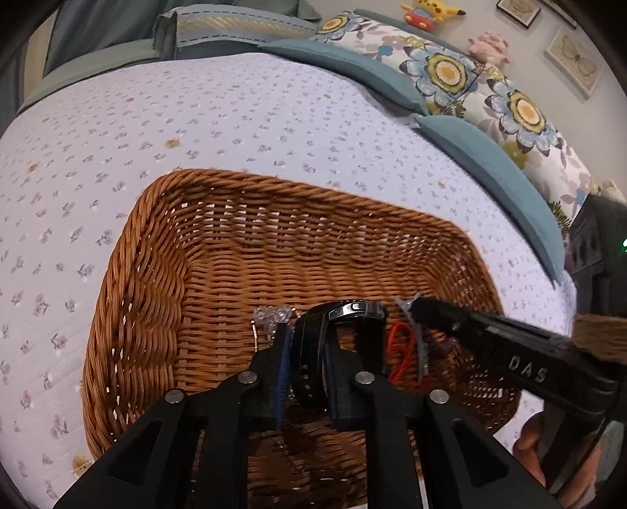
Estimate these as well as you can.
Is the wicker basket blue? No, it's brown.
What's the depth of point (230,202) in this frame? about 6.1 inches
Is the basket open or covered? The basket is open at the top.
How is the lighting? Bright enough to see clearly.
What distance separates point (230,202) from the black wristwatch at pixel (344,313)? about 4.1 inches
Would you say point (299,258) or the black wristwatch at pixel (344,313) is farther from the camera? point (299,258)
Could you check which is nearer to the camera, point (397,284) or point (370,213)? point (370,213)
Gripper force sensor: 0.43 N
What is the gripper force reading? 0.43 N
